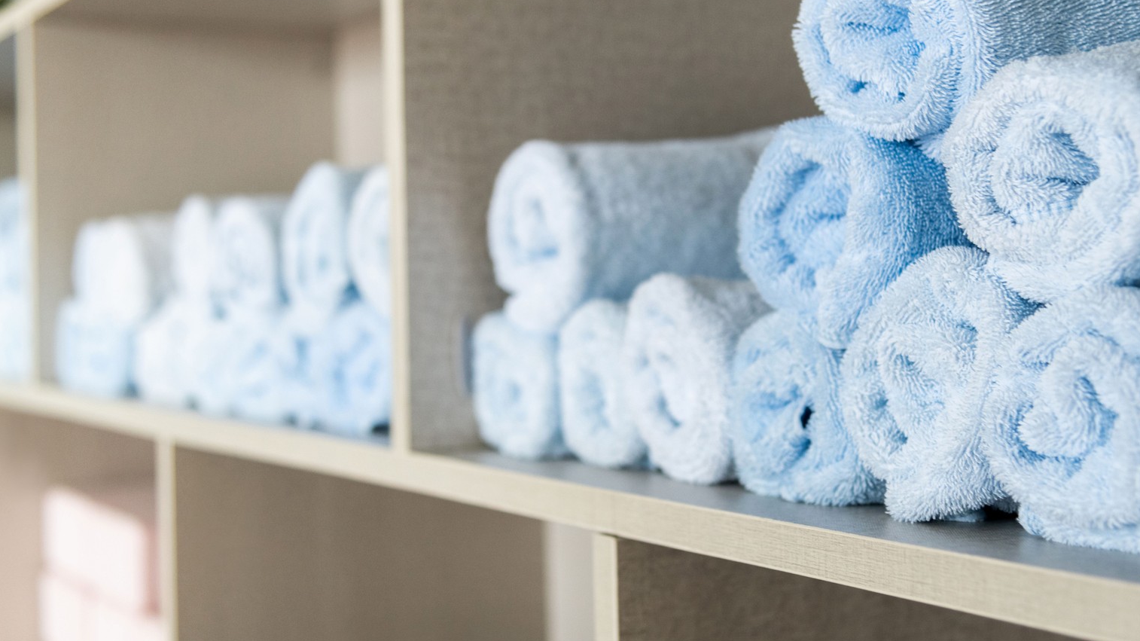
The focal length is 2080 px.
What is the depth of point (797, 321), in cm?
112.1
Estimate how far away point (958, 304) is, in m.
1.03
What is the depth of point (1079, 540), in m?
0.99
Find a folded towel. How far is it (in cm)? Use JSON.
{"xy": [614, 218], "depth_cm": 127.2}
